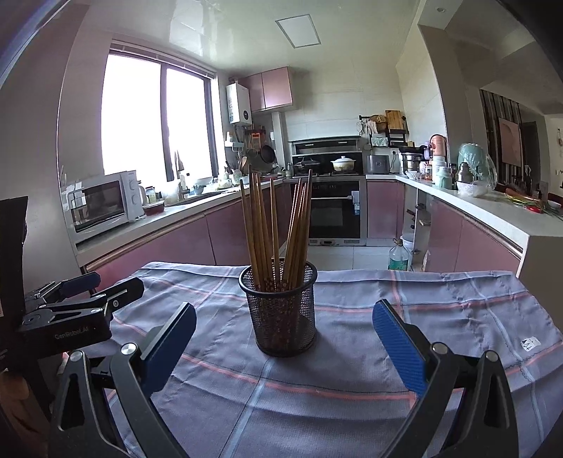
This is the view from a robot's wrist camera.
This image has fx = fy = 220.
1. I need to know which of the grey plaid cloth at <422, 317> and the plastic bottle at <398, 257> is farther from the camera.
the plastic bottle
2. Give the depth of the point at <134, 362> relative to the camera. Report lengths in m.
0.060 m
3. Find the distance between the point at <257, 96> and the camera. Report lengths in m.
2.322 m
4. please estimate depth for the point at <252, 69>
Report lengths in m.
2.062 m
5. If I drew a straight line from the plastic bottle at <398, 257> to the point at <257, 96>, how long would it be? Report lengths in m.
2.512 m
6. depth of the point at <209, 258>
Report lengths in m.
1.179 m
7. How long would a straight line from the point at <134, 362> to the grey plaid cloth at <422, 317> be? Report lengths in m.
0.334 m
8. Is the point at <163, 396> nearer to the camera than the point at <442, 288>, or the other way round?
the point at <163, 396>
